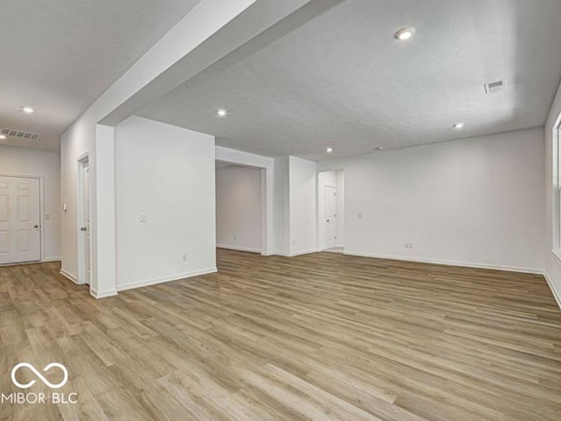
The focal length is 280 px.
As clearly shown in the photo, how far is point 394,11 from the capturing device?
82.2 inches

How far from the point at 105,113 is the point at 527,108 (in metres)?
5.95

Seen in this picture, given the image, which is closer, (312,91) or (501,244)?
(312,91)

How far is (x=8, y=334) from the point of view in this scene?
292 cm

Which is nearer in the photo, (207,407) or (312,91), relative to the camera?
(207,407)

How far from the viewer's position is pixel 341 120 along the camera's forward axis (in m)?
4.63

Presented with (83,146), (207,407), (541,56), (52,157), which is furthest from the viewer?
(52,157)

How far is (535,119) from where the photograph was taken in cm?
451

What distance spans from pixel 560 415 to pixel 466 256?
482 cm

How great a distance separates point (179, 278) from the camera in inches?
202

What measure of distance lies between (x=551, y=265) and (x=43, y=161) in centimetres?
1050

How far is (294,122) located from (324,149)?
2.15 metres

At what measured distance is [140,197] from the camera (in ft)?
15.4

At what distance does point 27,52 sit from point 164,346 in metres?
3.09

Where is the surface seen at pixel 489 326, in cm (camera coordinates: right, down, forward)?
(219, 121, 285)

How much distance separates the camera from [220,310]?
11.5 ft

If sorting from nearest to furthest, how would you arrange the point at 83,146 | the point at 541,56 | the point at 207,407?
the point at 207,407 → the point at 541,56 → the point at 83,146

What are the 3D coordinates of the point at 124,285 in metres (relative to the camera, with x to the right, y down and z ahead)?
(-2.41, 1.16, 4.49)

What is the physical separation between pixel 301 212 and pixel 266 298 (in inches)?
171

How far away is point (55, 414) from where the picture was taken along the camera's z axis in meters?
1.77

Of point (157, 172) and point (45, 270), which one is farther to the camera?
point (45, 270)

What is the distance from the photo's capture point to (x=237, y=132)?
17.8 ft

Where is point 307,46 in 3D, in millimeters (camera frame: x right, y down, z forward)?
(250, -1493, 2552)
